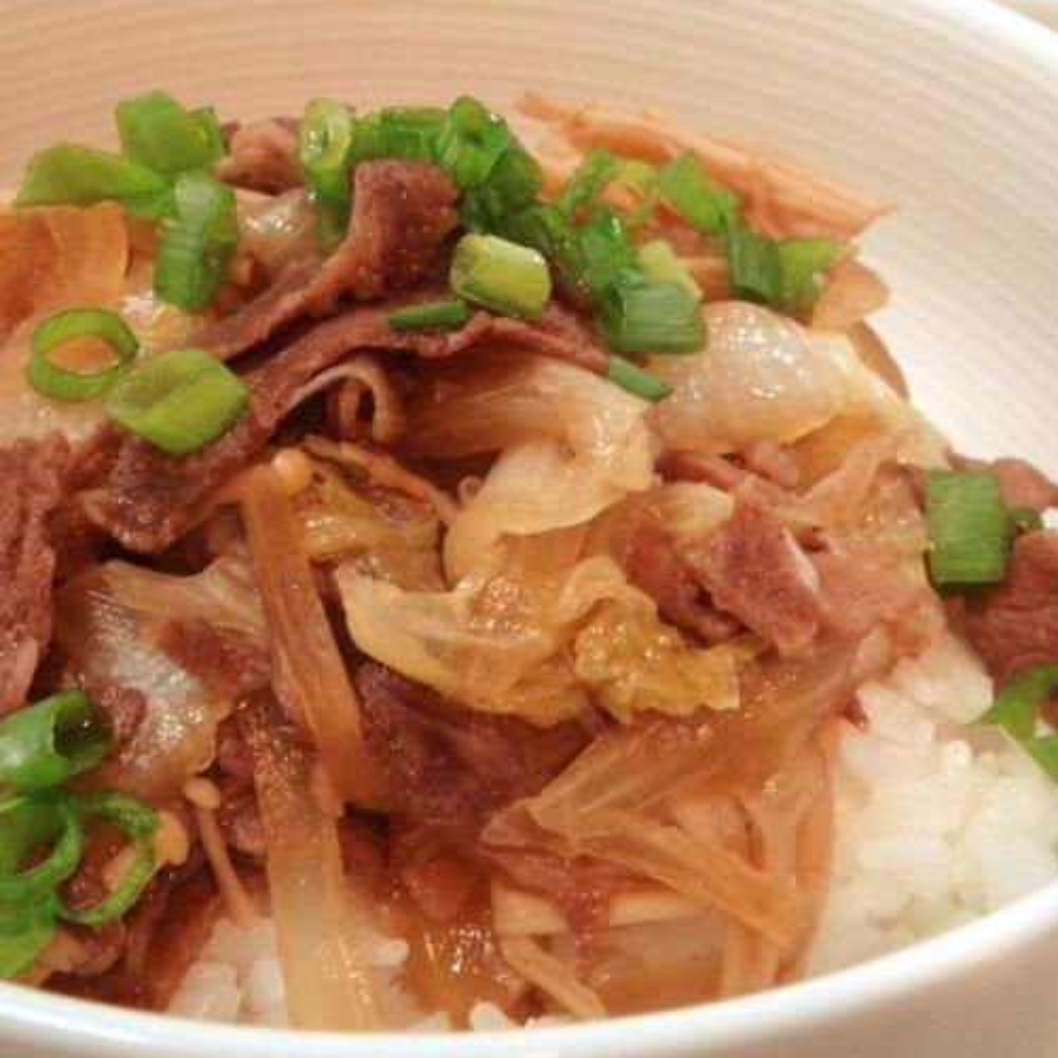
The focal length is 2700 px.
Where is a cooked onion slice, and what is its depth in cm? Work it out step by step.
Position in the image: (303, 633)
Edges: (252, 472), (362, 803)
Span in the image = sqrt((362 - 252)^2 + (803 - 472)^2) = 349 px
Real span: about 3.3 cm
Depth = focal length * real span / span in the image = 2700 * 3.3 / 349 = 25.5 cm
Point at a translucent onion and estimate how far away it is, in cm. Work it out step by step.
Position in the image: (684, 777)
Edges: (494, 845), (858, 680)
Span in the image = sqrt((858 - 494)^2 + (845 - 680)^2) = 400 px
Real span: about 3.8 cm
Depth = focal length * real span / span in the image = 2700 * 3.8 / 400 = 25.6 cm
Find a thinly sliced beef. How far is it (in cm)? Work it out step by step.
Position in the image: (276, 384)
Edges: (85, 511), (555, 307)
Span in the image = sqrt((555 - 85)^2 + (511 - 307)^2) = 512 px
Real span: about 4.9 cm
Depth = focal length * real span / span in the image = 2700 * 4.9 / 512 = 25.8 cm
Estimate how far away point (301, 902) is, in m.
0.25
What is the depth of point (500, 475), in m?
0.26
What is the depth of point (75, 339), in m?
0.27
